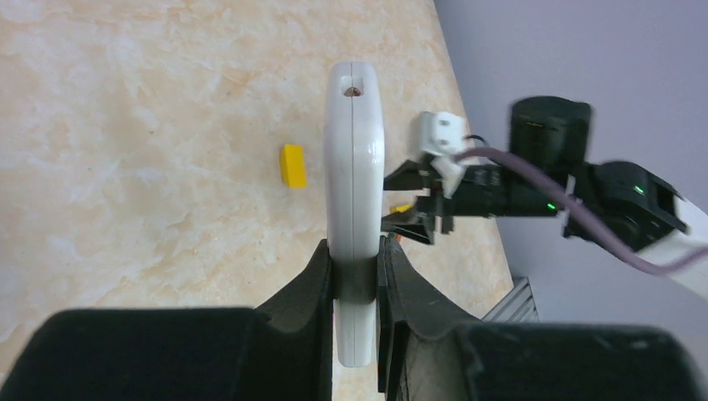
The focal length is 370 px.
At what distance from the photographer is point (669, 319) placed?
68.1cm

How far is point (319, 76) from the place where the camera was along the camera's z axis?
529 millimetres

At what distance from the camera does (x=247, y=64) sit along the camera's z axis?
45.1 centimetres

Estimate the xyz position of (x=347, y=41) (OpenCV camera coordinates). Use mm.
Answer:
(-10, -251, 586)

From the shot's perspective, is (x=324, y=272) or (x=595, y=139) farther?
(x=595, y=139)

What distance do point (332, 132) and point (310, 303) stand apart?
44mm

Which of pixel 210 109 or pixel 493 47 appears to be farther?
pixel 493 47

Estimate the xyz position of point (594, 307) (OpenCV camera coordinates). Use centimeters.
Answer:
(50.8, 22.5, 76.8)

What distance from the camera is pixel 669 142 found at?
24.84 inches

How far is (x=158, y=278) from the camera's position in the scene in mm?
342

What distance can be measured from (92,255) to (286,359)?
1.105 feet

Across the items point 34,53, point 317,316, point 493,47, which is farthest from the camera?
point 493,47

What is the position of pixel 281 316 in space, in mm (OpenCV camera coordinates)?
(-15, 24, 79)

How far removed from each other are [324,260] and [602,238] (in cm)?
30.1

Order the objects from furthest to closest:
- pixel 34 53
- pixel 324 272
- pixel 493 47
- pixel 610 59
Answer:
pixel 493 47 → pixel 610 59 → pixel 34 53 → pixel 324 272

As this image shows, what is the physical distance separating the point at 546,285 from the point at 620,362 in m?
0.916

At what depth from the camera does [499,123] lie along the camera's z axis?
82.8 centimetres

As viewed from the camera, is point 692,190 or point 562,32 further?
point 562,32

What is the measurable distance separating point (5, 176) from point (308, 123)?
30.7cm

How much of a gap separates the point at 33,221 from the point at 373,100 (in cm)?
31.6

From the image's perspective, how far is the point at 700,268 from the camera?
31.8 centimetres

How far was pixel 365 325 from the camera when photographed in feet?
0.443

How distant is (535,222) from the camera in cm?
81.8
